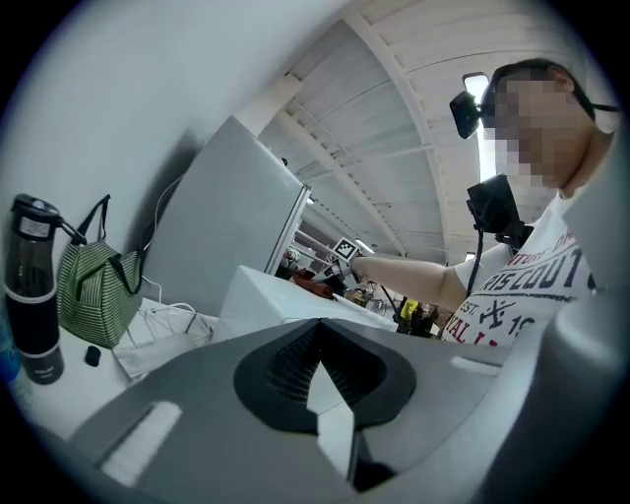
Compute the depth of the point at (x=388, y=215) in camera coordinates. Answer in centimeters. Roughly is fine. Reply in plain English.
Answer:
From the viewpoint of this photo, the point at (x=388, y=215) is 334 centimeters away.
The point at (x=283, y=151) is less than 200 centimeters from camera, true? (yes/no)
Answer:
no
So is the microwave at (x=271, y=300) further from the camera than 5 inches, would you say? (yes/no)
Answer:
yes
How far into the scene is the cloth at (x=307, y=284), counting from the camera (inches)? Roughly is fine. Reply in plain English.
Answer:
The cloth at (x=307, y=284) sits 19 inches from the camera.
